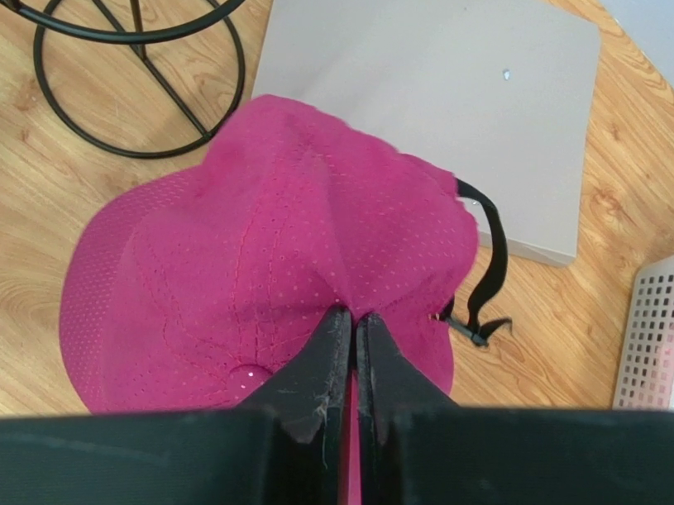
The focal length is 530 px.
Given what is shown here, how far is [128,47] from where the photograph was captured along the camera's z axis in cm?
39.7

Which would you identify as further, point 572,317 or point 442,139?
point 572,317

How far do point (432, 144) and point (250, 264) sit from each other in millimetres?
330

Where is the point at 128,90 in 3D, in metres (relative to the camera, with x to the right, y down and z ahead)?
(-0.152, -0.118, 0.395)

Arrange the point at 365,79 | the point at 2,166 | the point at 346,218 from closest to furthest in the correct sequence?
the point at 346,218, the point at 2,166, the point at 365,79

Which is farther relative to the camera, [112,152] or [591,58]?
[591,58]

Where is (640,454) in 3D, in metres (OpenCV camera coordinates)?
(0.019, 0.012, 0.032)

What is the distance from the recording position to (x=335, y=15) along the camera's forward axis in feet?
1.41

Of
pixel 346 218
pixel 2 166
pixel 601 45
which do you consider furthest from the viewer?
pixel 601 45

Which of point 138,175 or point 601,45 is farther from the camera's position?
point 601,45

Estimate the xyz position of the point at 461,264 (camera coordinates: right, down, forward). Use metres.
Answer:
(0.037, 0.004, 0.155)

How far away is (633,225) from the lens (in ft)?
1.68

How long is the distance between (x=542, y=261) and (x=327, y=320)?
39.6 centimetres

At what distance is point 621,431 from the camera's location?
0.107 feet

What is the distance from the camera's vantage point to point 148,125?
0.40 meters

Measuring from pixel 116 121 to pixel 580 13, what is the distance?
1.426ft

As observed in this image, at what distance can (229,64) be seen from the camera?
0.41 metres

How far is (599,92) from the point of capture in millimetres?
508

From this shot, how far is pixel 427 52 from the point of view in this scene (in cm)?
45.1

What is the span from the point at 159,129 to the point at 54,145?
71mm

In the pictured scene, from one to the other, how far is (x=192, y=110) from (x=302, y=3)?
0.12m

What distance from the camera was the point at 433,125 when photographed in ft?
1.46
